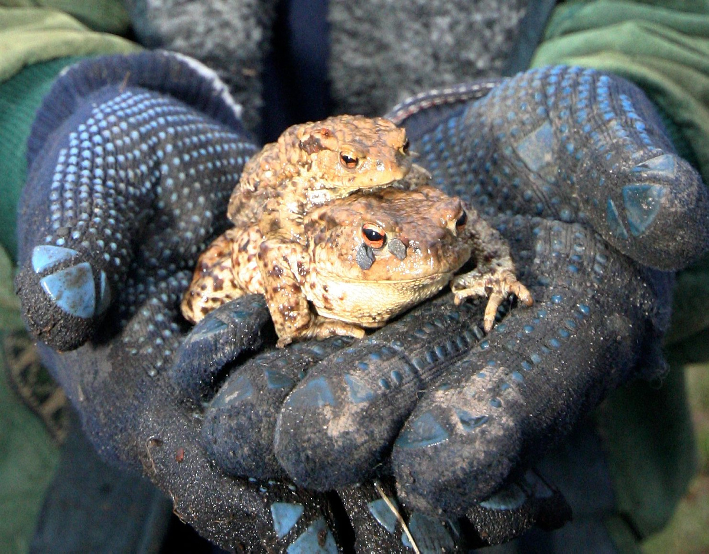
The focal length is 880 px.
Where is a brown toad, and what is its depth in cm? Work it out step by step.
Position in the image: (360, 265)
Opposite edges: (190, 287), (507, 248)
Size in the image = √((507 - 190)² + (287 - 248)²) = 319 px
Physical size ≈ 8.0 cm
Depth = focal length × physical size / size in the image = 880 × 8.0 / 319 = 22.1 cm
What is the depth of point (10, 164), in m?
0.28
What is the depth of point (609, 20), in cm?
30.0
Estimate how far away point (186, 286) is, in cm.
25.3
